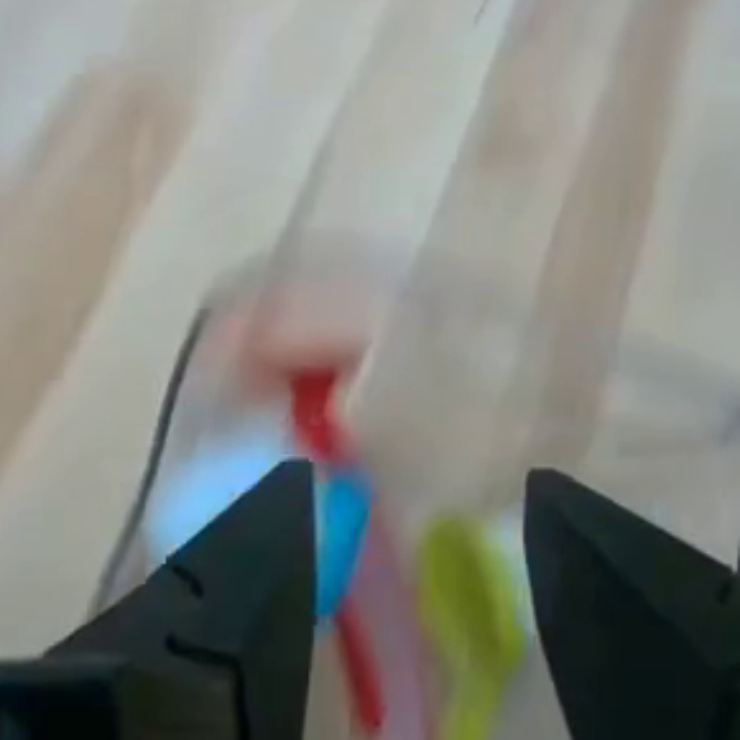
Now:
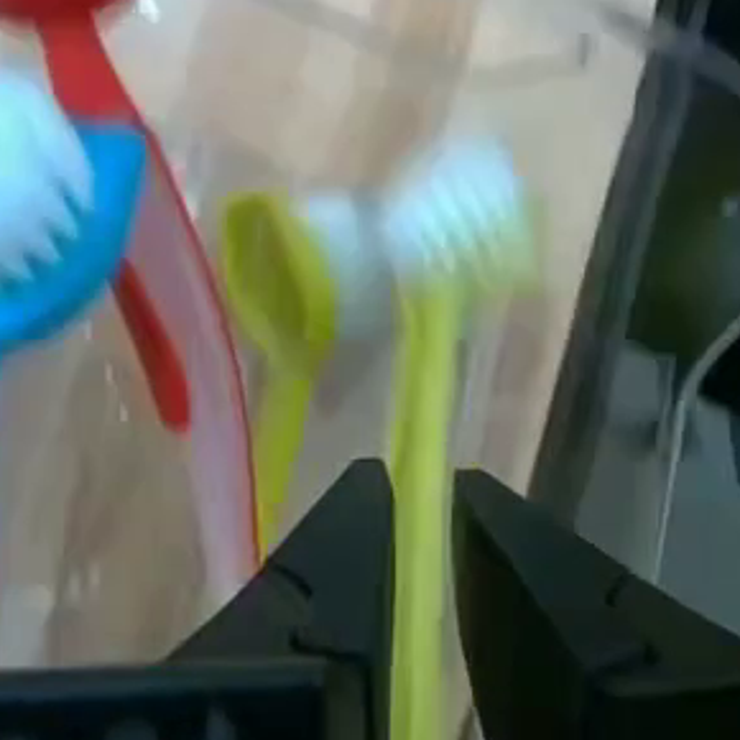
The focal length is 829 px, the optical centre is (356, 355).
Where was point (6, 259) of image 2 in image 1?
hidden
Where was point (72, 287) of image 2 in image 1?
hidden
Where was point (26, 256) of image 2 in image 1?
hidden
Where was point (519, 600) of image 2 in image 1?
on the gripper
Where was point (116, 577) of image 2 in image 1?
out of view
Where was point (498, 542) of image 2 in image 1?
on the gripper
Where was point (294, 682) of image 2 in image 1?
on the gripper
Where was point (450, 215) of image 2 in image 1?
hidden
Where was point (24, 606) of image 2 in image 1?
out of view
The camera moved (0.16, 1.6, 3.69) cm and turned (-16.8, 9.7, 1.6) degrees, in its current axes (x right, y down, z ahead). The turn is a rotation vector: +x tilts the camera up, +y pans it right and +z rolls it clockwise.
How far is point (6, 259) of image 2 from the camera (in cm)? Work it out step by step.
Same point in image 1: hidden, so can't triangulate
Depth by eye: about 14.6 cm
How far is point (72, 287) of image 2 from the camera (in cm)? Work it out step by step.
Same point in image 1: hidden, so can't triangulate
Depth by eye: about 15.2 cm
